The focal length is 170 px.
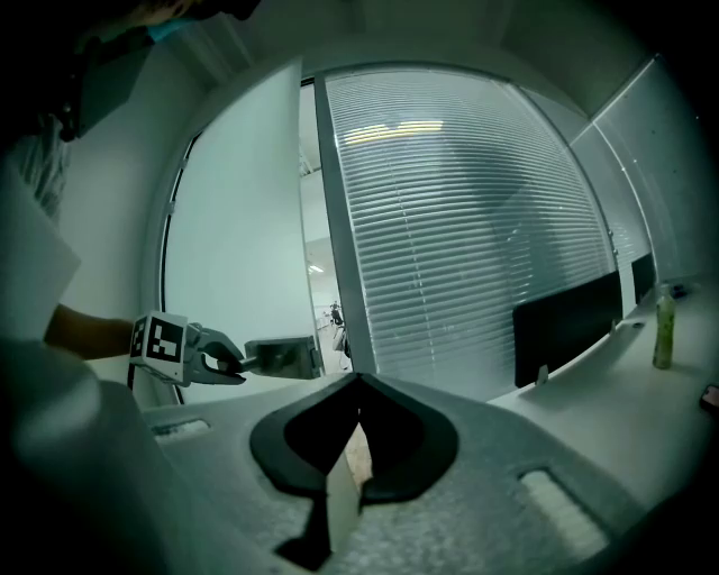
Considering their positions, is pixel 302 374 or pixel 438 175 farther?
pixel 438 175

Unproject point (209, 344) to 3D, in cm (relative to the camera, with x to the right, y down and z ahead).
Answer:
(-25.9, 9.8, 22.1)

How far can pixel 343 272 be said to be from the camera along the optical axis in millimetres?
418

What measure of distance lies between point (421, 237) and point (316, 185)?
267.1 centimetres

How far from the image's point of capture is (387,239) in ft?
1.41

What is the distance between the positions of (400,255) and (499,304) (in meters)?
0.31

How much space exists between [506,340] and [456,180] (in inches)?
19.37

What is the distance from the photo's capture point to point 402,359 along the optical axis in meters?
0.40

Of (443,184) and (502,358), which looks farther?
(443,184)

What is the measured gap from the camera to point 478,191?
418 mm

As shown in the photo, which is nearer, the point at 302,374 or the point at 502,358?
the point at 302,374

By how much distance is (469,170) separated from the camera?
0.42 meters

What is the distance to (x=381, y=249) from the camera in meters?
0.43

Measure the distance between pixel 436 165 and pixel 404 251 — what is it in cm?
31.0

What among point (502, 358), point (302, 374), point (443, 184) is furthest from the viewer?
point (443, 184)

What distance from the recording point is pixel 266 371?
28.0cm

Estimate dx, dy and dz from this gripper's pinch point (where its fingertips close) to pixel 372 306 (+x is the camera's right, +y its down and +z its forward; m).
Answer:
(0.033, -0.005, 0.311)

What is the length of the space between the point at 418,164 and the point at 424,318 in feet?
1.50

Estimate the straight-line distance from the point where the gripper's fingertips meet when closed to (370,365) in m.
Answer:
0.32

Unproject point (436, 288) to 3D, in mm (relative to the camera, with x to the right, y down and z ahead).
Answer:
(189, 3, 409)

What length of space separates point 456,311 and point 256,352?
466mm

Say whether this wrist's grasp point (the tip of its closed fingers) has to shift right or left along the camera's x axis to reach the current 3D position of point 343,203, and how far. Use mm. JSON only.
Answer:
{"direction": "left", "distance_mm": 45}

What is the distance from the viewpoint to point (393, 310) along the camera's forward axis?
41.3 centimetres

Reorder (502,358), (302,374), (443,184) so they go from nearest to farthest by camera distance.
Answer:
(302,374)
(502,358)
(443,184)

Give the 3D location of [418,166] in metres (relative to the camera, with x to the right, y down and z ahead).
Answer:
(0.172, -0.368, 0.439)

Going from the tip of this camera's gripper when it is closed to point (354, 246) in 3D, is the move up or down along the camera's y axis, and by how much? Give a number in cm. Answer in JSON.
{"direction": "up", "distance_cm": 15.6}

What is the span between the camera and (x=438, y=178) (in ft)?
1.42
